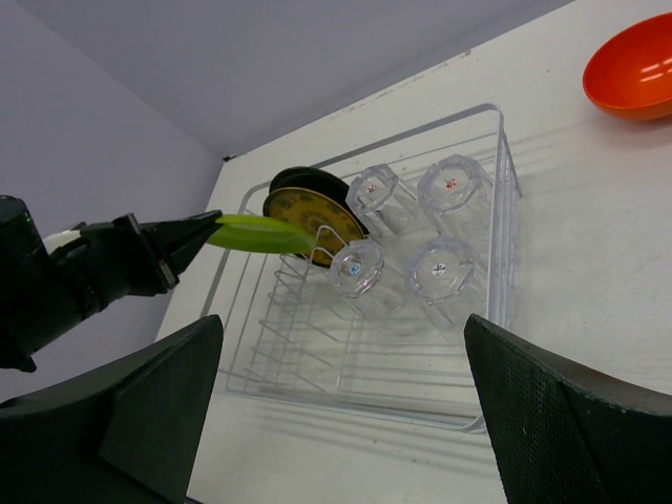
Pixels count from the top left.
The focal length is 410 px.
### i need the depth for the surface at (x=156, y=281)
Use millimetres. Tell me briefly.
Estimated at 380 mm.

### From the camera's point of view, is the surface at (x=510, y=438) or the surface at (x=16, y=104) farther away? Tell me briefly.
Looks like the surface at (x=16, y=104).

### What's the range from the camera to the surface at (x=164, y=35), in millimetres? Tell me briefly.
Its depth is about 775 mm.

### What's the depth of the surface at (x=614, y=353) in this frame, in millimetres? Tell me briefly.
Depth: 339 mm.

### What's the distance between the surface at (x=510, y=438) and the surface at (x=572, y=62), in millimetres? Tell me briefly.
That's roughly 546 mm.

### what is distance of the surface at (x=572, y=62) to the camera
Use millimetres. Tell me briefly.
About 504 mm from the camera.

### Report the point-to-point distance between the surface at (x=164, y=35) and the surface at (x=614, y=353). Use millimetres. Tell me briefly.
Just about 874 mm.

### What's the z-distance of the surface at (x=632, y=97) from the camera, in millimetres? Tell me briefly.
416 mm or so.

